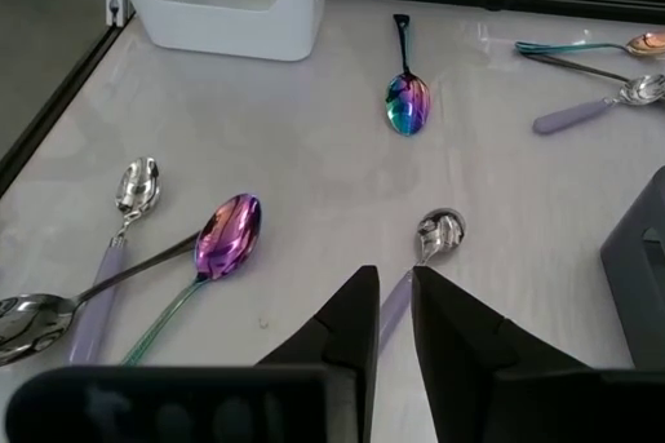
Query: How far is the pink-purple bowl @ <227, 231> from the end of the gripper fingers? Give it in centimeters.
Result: 21.1
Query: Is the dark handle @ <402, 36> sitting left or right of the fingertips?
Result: right
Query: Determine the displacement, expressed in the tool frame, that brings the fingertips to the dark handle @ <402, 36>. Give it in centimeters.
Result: 4.1 to the right, 7.7 up, 42.3 forward
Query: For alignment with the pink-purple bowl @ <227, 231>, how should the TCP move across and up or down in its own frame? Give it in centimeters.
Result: 10.1 to the left, 6.0 down
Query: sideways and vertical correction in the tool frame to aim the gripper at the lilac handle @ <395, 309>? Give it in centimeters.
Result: 1.7 to the right, 11.1 down
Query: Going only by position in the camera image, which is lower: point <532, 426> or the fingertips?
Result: point <532, 426>
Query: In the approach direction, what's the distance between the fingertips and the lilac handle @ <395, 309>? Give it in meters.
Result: 0.157
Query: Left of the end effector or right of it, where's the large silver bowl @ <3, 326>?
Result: left
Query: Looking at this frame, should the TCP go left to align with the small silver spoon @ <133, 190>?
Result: yep
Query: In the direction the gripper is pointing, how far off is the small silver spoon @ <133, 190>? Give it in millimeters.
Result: 214
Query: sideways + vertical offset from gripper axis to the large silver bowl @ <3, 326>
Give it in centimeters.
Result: 21.8 to the left, 9.2 down
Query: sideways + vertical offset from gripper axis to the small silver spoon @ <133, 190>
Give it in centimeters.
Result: 18.4 to the left, 4.1 down
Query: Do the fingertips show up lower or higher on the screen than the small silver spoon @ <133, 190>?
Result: lower
